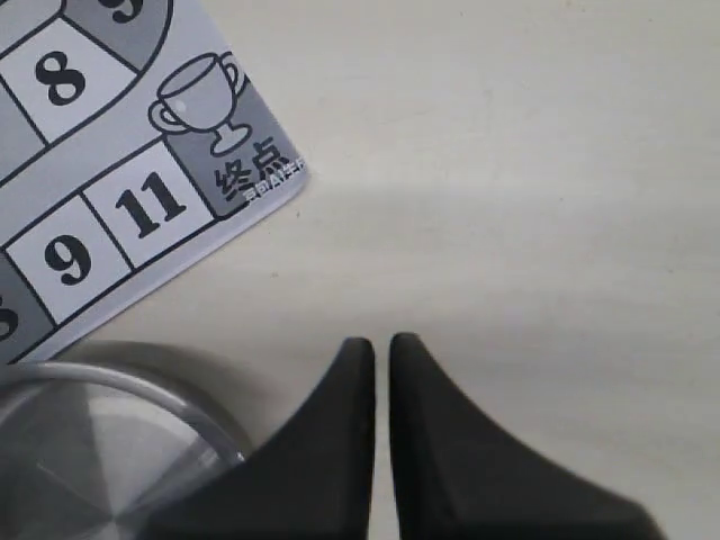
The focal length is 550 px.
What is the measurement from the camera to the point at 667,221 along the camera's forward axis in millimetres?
252

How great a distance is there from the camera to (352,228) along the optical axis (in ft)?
0.841

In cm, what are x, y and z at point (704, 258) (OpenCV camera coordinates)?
(15.6, 0.4, 25.3)

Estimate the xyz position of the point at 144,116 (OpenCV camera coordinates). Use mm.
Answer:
(-98, -60, 255)

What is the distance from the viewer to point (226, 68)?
0.252 meters

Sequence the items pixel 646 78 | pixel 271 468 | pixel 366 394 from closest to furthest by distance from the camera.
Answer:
pixel 271 468, pixel 366 394, pixel 646 78

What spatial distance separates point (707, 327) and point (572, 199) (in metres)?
0.086

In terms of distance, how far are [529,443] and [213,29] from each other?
0.239 metres

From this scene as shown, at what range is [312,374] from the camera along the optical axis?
0.858 ft

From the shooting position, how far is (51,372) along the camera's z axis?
222 millimetres

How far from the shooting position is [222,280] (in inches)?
10.24

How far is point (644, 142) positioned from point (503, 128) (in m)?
0.062

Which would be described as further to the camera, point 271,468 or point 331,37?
point 331,37

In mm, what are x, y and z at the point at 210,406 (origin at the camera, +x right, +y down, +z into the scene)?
(-68, 72, 254)

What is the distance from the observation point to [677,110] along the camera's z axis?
0.814ft

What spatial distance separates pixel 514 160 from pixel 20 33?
9.10 inches

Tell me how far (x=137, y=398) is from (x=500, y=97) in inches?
8.58

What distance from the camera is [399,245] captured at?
0.256 metres

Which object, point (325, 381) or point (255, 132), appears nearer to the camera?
point (325, 381)

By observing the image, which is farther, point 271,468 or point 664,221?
point 664,221

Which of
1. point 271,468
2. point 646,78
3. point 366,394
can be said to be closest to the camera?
point 271,468

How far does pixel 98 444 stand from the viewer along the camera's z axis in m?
0.266

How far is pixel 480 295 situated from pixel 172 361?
0.486 feet
